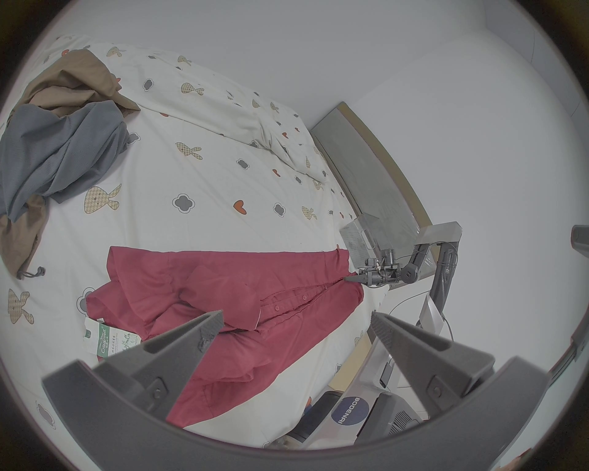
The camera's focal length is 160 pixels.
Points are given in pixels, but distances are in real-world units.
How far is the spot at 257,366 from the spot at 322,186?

around 84.1 cm

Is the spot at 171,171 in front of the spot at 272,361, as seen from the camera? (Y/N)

N

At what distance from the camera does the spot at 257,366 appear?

around 19.9 cm

